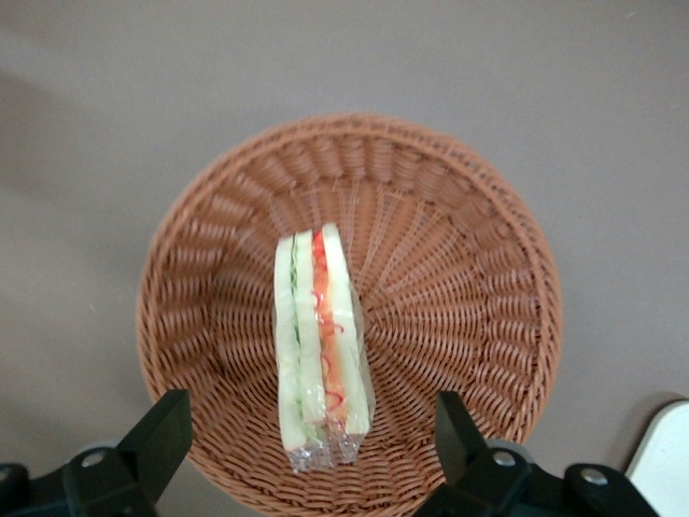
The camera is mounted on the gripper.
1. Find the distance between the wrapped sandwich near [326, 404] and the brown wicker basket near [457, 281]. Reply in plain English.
A straight line from the wrapped sandwich near [326, 404] to the brown wicker basket near [457, 281] would be 14.8 cm long.
